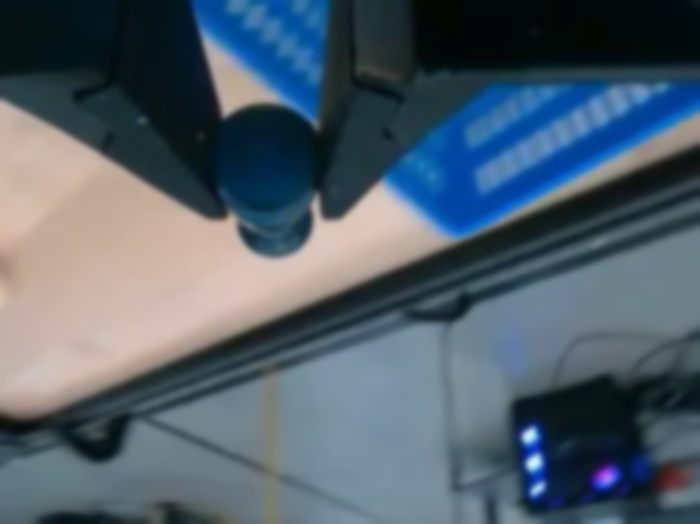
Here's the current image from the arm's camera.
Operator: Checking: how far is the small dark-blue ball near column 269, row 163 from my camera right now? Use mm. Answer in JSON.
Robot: {"result_mm": 88}
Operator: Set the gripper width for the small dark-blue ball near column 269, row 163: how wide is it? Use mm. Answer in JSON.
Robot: {"result_mm": 17}
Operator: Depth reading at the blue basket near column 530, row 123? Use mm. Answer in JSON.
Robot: {"result_mm": 220}
